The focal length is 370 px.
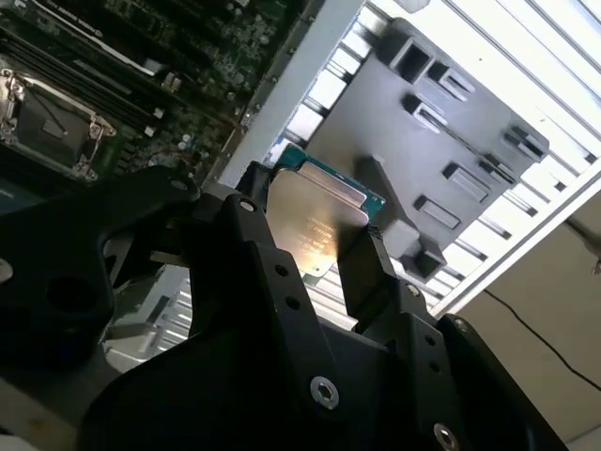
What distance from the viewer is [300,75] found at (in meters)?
0.194

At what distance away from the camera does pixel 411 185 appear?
413mm

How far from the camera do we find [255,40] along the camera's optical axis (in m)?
0.321

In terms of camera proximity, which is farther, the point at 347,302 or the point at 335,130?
the point at 335,130

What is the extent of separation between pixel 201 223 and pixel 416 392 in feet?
0.221

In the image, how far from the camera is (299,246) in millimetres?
151

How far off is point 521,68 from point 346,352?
0.391m

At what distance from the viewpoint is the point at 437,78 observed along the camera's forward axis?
0.335 m

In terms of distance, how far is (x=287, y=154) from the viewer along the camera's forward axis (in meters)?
0.133

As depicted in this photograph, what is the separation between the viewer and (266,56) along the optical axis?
0.328 metres

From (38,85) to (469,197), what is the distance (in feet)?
1.478

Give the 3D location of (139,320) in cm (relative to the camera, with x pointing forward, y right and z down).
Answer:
(30.8, -13.4, 8.0)

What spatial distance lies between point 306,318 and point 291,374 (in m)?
0.016

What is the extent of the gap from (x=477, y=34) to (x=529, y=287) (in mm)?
1493

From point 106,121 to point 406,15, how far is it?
29.6cm

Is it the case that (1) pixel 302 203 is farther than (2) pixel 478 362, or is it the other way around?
(1) pixel 302 203

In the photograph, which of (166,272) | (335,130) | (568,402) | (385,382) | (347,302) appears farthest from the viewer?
(568,402)

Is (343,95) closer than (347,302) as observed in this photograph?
No

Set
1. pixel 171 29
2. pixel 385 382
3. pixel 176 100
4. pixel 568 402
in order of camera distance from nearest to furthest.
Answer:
pixel 385 382 → pixel 171 29 → pixel 176 100 → pixel 568 402

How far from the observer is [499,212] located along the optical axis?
0.443 m

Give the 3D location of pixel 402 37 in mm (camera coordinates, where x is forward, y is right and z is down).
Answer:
(315, 88, -160)

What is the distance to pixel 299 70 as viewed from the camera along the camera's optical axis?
0.193m

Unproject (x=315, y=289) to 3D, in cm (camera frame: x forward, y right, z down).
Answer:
(49.8, 2.2, 8.7)
